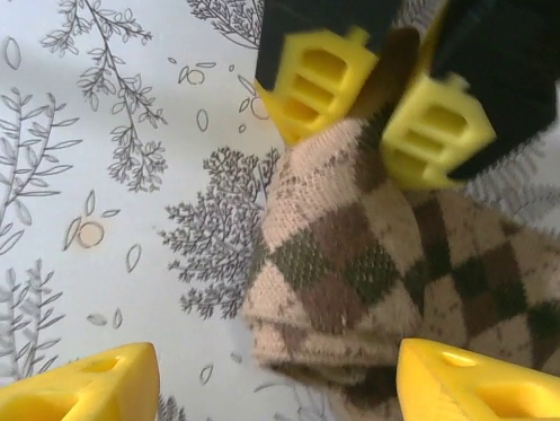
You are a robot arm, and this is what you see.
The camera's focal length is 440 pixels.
what's the real distance the argyle sock located at (397, 256) to the worktop located at (79, 95) Roughly 110 millimetres
What is the distance between the camera and the argyle sock located at (397, 256)? Roughly 113 millimetres
I'd like to know which is nearer the camera: the surface at (275, 58) or the worktop located at (79, 95). The surface at (275, 58)
distance camera the surface at (58, 339) Roughly 120 millimetres
I want to know how far the surface at (461, 233) is from the camera. Roughly 153 millimetres
How far away does the surface at (535, 186) sit from the point where this was shot? Roughly 185 millimetres
